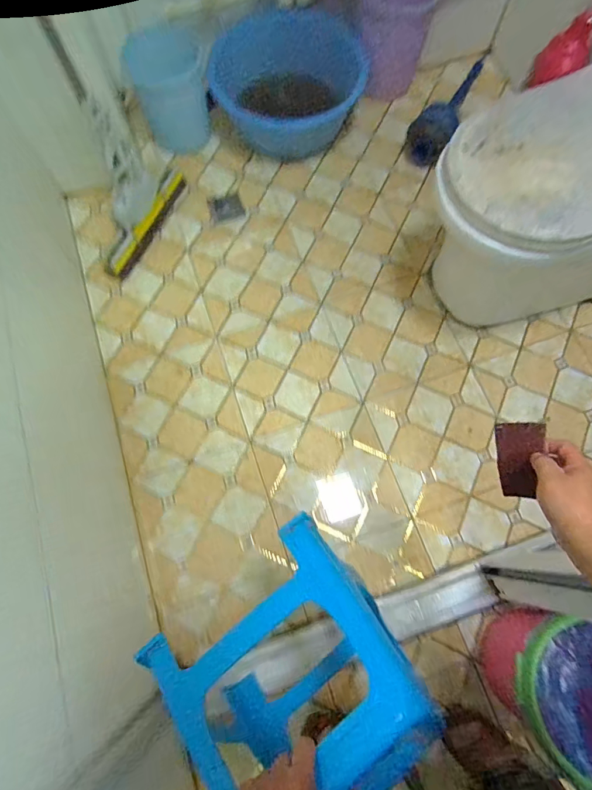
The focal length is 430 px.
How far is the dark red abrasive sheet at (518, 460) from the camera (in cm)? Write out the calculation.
Edge pixels: (520, 422), (520, 498)
Real size ~ 8.8 cm
Size in pixels = 498 - 422 = 76 px
Distance = focal length * real size / size in pixels = 430 * 8.8 / 76 = 49.8 cm
